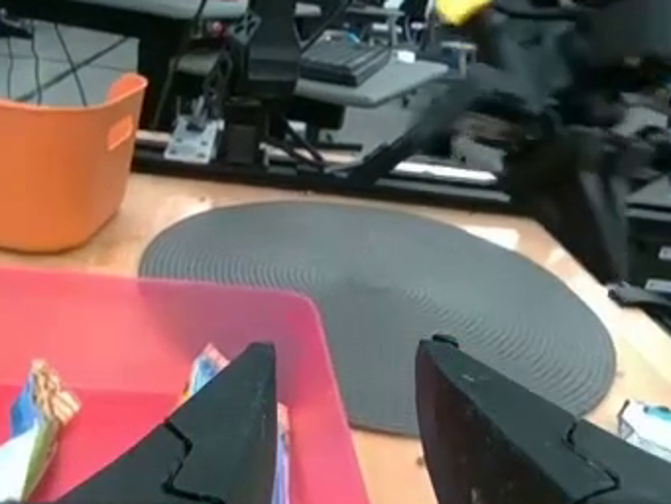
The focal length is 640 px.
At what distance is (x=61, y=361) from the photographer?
338 millimetres

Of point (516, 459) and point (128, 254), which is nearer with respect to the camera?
point (516, 459)

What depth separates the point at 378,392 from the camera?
0.393 meters

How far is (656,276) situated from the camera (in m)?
0.817

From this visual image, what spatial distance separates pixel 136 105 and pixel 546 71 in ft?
1.136

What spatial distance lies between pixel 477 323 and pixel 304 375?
0.211 m

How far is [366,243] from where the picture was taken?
0.615 m

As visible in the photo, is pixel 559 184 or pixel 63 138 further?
pixel 63 138

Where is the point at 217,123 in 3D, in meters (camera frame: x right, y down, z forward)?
(-0.157, -0.170, 0.829)

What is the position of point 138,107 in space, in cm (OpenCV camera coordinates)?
(-17.3, -12.7, 54.4)

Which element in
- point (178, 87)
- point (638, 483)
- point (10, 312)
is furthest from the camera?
point (178, 87)

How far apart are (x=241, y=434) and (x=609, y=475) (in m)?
0.038

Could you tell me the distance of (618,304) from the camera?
0.590m

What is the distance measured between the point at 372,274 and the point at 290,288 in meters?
0.084

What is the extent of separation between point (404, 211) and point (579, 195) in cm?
39.8

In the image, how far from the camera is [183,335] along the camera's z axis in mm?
346

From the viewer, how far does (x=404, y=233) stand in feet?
2.148

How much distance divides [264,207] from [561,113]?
369 millimetres

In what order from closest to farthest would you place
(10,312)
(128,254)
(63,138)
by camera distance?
(10,312), (63,138), (128,254)

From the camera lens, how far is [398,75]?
1215mm

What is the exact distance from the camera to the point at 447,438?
9.1cm

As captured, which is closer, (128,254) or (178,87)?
(128,254)

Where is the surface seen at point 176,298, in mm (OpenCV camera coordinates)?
(-86, 25, 338)
